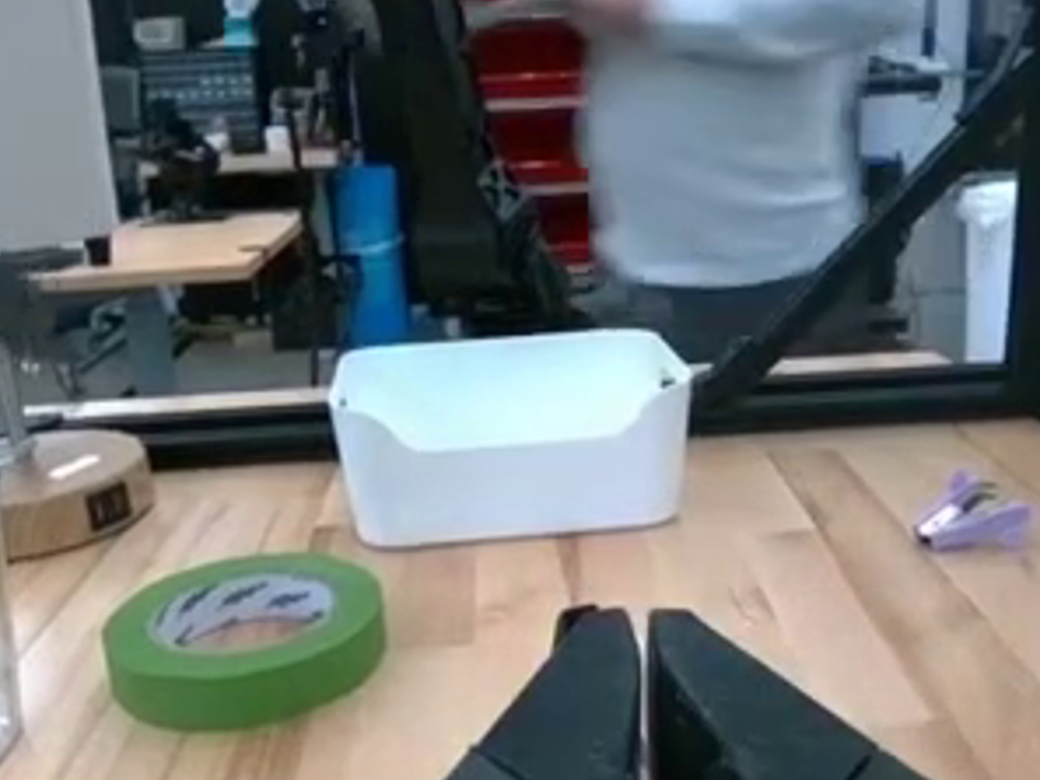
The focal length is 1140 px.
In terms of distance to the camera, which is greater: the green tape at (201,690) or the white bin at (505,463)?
The white bin
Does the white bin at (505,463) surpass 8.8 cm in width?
Yep
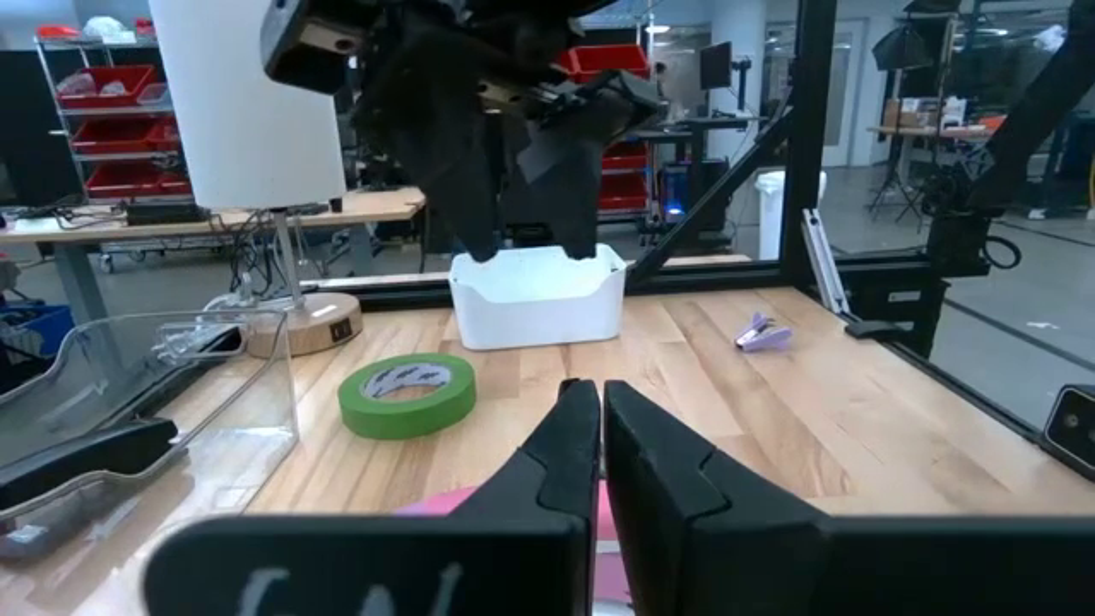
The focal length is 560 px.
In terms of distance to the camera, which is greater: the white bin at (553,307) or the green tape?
The white bin
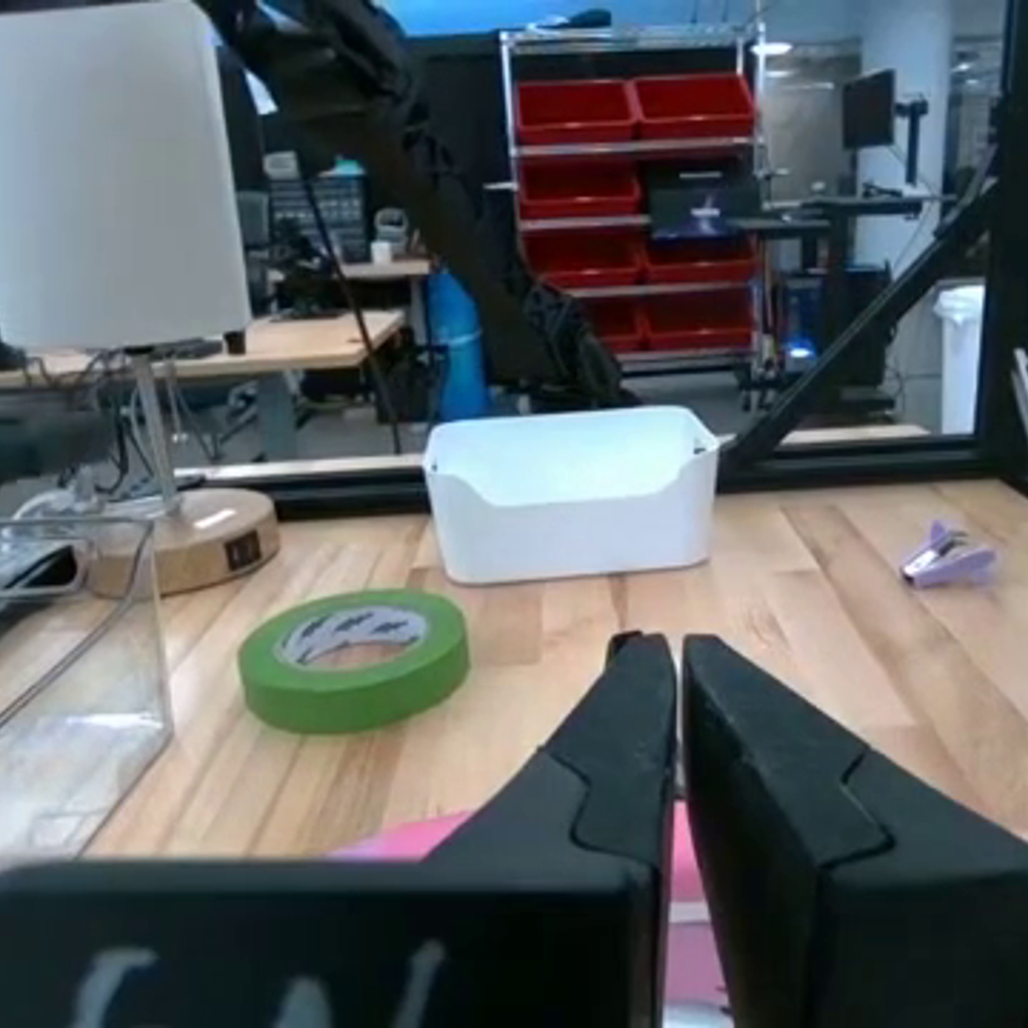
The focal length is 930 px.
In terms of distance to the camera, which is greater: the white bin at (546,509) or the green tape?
The white bin
